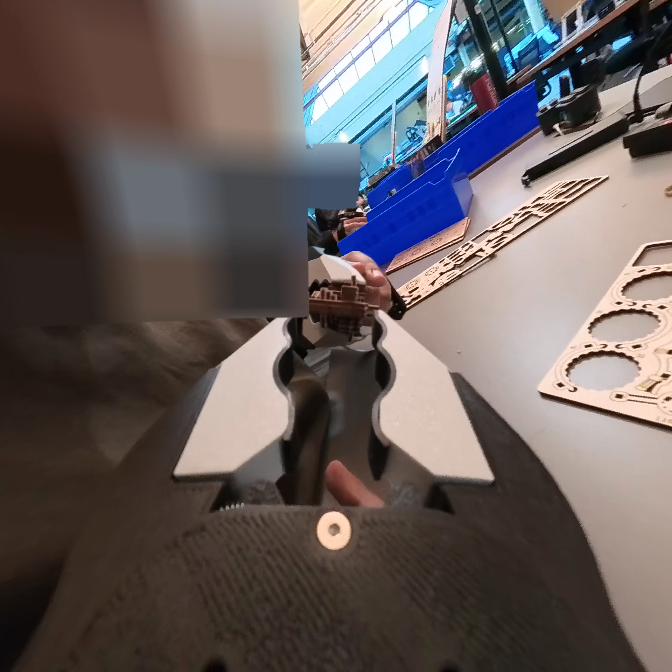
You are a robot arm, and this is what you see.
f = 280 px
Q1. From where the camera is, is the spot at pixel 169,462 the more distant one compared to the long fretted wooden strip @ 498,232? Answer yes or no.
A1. No.

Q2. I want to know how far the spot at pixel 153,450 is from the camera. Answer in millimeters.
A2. Roughly 67 mm.

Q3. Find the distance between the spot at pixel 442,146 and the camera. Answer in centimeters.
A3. Roughly 94.0 cm.

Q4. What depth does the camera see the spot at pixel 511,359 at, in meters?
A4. Roughly 0.225 m.

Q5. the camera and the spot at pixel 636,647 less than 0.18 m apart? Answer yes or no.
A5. Yes.

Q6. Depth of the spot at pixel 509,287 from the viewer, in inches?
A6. Roughly 11.8 in.

